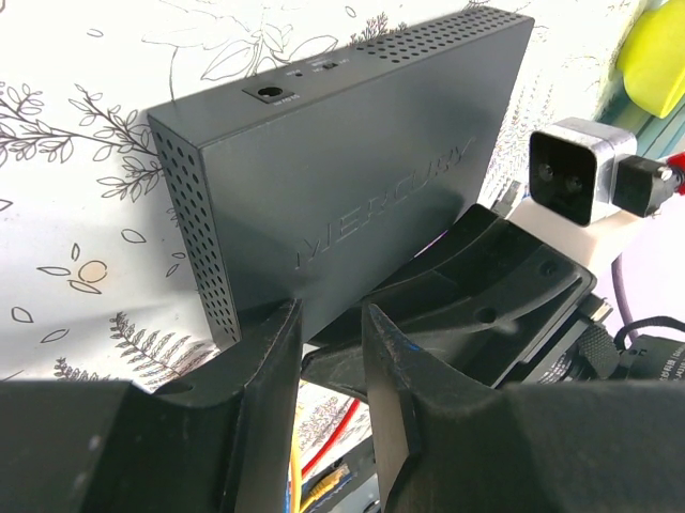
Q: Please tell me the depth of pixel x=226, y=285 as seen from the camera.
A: 12.1 cm
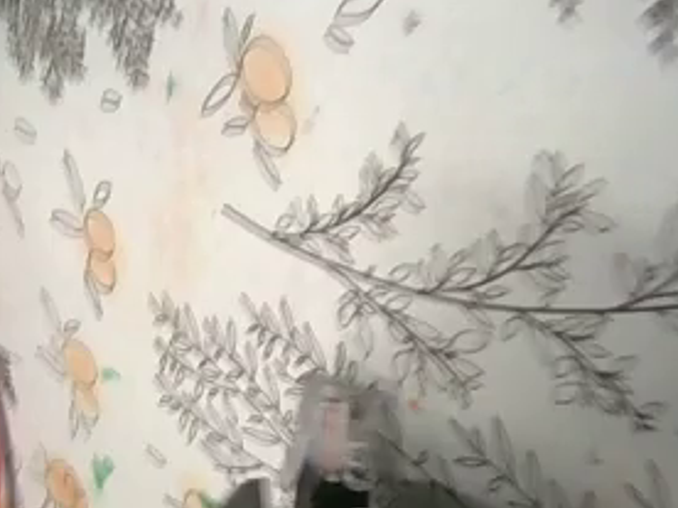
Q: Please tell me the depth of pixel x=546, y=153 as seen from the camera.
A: 11.7 cm
